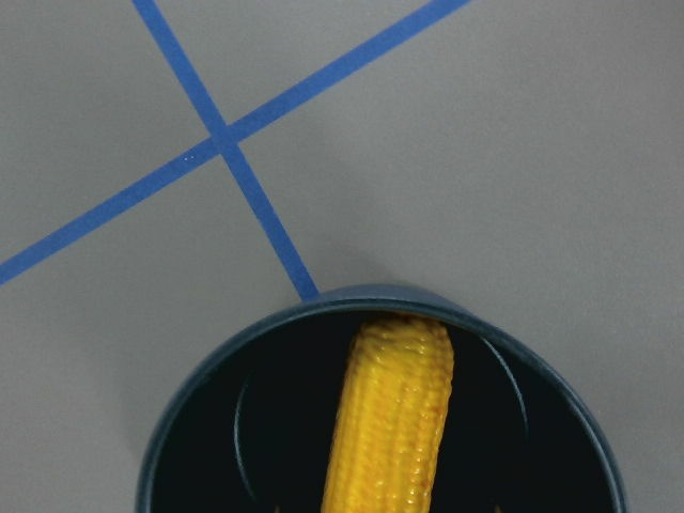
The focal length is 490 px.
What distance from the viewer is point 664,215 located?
0.235 metres

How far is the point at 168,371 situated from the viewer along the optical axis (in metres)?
0.263

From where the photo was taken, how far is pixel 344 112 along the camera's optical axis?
0.807ft

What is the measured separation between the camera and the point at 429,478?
0.718 ft

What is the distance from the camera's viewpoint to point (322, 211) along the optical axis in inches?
9.84

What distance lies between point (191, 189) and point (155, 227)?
28 mm

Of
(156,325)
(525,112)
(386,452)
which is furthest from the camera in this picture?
(156,325)

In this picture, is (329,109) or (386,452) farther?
(329,109)

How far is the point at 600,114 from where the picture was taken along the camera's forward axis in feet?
0.771

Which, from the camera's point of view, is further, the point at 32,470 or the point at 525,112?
the point at 32,470

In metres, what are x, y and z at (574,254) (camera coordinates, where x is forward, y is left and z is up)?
(0.240, -0.113, 0.000)

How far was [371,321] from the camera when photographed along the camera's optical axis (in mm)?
221

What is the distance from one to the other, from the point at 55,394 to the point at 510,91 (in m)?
0.287

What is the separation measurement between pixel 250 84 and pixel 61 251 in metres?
0.135

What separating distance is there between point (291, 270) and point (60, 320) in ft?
0.428

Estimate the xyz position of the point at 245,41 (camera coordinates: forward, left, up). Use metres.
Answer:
(0.248, 0.049, 0.108)

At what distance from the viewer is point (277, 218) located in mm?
252

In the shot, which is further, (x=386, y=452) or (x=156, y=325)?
(x=156, y=325)

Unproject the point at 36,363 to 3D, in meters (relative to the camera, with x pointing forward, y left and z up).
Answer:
(0.270, 0.168, -0.060)

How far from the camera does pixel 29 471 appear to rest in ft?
0.902

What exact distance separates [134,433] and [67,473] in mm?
47

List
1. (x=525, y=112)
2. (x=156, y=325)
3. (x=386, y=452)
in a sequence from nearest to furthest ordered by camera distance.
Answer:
(x=386, y=452) → (x=525, y=112) → (x=156, y=325)

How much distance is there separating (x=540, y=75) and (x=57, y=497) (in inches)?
13.38
